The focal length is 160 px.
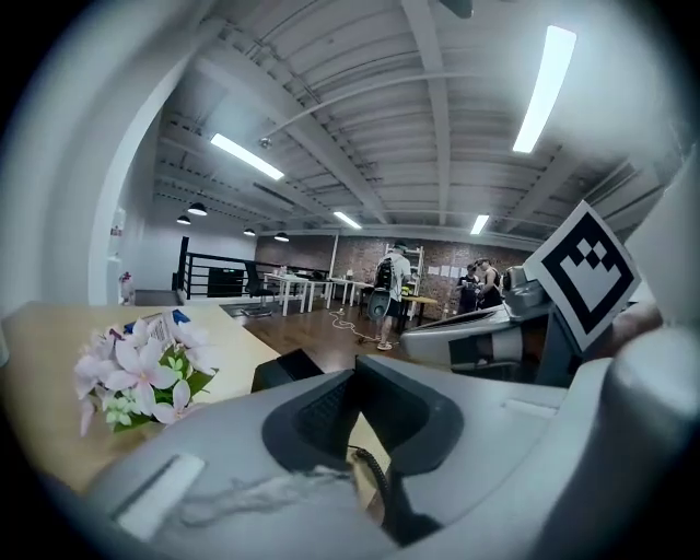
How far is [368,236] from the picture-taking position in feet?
17.285

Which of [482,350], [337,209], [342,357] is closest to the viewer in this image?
[482,350]

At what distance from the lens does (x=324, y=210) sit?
4934 millimetres

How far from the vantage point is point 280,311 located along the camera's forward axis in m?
3.324

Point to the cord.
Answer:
(378, 474)

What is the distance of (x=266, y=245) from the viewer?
5.486 metres

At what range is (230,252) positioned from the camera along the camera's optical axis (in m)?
4.713

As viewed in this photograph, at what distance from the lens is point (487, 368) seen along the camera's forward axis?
89 mm

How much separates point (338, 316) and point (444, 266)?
3.223 metres

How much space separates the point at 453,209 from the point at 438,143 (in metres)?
2.530

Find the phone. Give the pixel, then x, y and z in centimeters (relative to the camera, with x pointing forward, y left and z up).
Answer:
[288,368], at (28.3, 12.4, -18.0)

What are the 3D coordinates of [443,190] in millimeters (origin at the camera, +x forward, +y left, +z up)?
(2447, -1560, 1448)

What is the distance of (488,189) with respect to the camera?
2.389m

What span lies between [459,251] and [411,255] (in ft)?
4.579

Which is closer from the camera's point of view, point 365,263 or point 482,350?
point 482,350

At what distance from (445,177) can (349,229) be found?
3657mm

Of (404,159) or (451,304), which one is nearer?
(404,159)

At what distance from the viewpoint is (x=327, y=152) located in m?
2.023

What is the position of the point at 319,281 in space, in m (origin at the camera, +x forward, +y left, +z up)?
(3.826, 0.763, -0.152)
